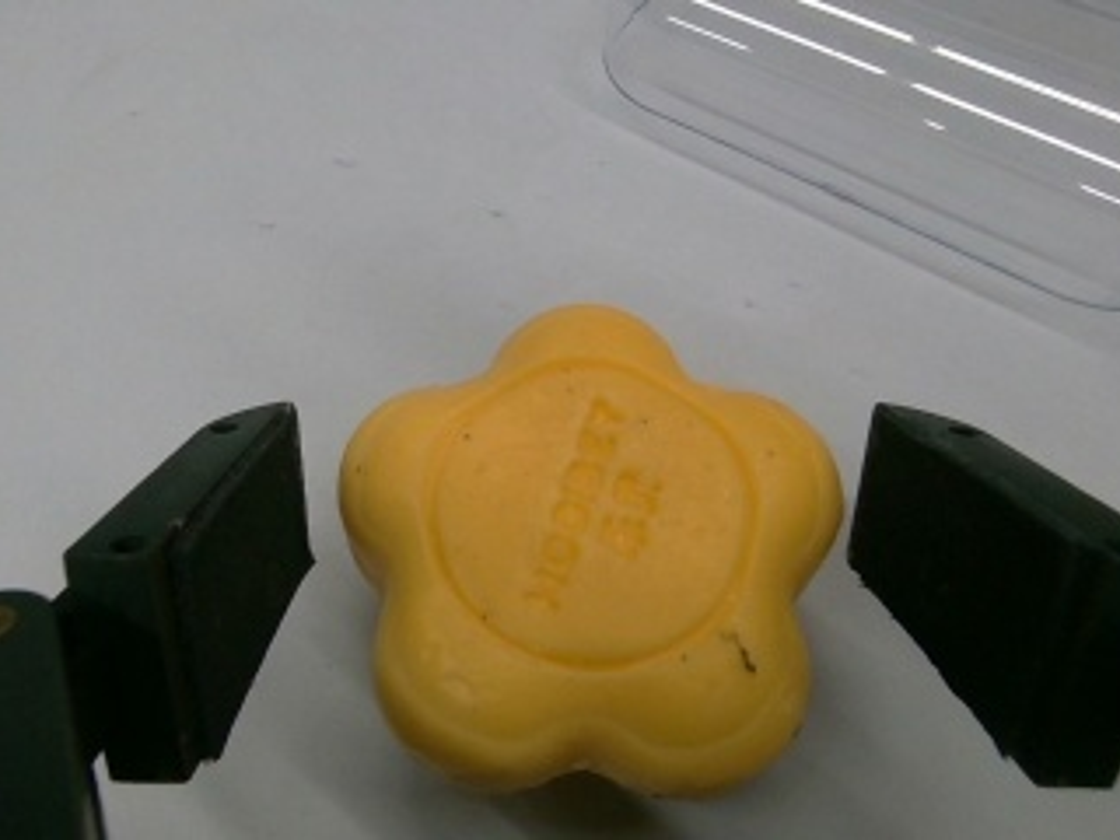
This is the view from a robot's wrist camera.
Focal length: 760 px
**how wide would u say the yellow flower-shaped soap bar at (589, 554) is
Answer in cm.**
5.8

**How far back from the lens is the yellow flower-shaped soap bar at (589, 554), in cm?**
8.7

